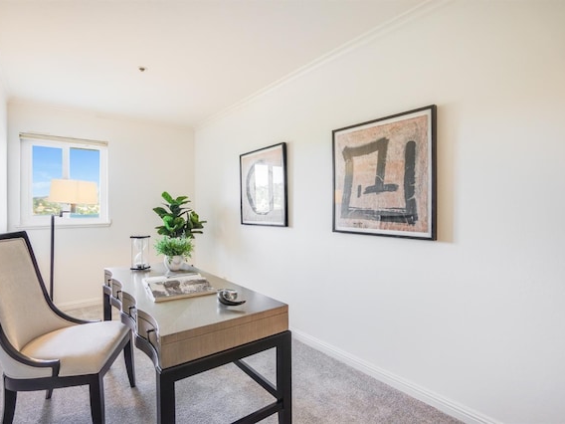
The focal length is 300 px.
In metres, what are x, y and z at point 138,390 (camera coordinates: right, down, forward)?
(-0.95, 1.18, 1.96)

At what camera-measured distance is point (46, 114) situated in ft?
11.3

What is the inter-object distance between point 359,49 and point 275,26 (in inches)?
25.6

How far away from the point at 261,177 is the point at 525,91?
86.3 inches

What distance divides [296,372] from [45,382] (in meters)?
1.52

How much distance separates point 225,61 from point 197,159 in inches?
87.2

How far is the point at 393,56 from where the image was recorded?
2046 mm

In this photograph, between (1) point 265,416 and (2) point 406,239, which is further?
(2) point 406,239

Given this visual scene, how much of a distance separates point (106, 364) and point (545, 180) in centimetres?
232

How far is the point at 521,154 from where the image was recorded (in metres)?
1.53

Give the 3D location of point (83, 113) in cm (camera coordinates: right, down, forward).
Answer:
(-247, -121, 365)

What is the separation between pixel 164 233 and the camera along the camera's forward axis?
3725mm

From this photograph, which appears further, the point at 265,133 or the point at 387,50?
the point at 265,133

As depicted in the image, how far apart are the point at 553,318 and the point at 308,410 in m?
1.34

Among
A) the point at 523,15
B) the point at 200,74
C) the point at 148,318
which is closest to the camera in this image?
the point at 148,318

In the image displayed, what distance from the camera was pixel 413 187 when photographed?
6.20 ft

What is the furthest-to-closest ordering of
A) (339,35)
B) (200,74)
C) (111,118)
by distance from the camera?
(111,118)
(200,74)
(339,35)

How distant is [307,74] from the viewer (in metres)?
2.65

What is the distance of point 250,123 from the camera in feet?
11.0

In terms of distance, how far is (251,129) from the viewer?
11.0 feet

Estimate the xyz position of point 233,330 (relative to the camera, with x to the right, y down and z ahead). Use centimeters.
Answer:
(-21, 50, 126)

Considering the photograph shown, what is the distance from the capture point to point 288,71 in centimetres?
270

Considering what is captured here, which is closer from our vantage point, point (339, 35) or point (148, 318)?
point (148, 318)
